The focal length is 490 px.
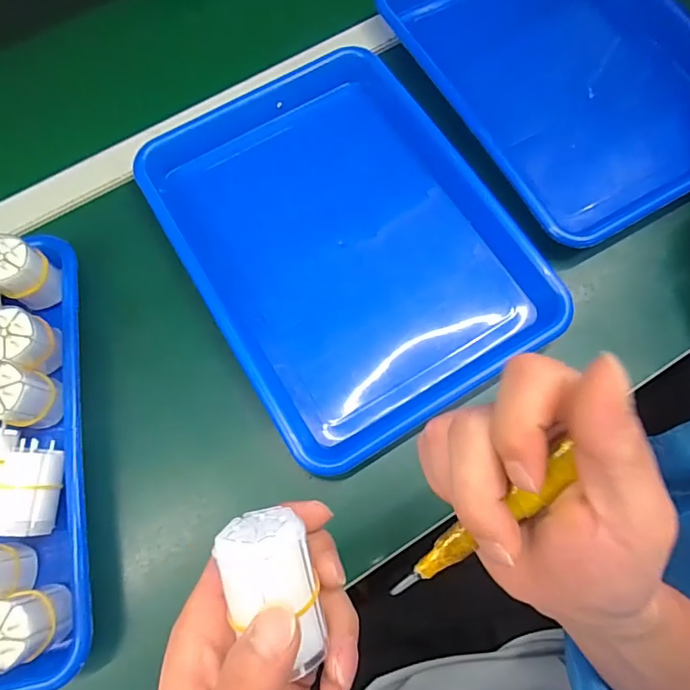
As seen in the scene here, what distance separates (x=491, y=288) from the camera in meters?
0.411

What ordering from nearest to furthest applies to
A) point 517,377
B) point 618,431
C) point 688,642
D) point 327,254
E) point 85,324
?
point 618,431 → point 517,377 → point 688,642 → point 85,324 → point 327,254

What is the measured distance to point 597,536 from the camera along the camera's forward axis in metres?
0.167

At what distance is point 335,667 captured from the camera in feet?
0.683

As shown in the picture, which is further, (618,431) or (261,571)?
(261,571)

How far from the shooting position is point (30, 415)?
1.163ft

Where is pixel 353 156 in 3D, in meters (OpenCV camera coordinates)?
(0.008, -0.177, 0.459)

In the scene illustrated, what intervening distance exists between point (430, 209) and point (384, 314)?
0.351 ft

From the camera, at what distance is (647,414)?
0.566 meters

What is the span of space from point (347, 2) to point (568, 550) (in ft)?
2.526

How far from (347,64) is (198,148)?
0.160 m

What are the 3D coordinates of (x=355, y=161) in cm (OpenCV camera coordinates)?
(1.0, -17.2, 45.8)

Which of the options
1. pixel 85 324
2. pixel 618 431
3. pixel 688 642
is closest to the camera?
pixel 618 431

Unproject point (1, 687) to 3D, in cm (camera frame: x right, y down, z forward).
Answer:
(-22.0, 22.0, 31.4)

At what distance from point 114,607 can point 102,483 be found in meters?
0.090

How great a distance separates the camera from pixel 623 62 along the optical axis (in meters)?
0.491

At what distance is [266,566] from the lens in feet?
0.634

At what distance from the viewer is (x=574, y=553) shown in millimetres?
175

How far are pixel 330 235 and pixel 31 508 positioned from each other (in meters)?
0.312

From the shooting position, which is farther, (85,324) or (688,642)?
(85,324)

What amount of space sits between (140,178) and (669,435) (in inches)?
24.03

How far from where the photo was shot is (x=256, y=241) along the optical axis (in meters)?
0.428

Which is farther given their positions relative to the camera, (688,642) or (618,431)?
(688,642)
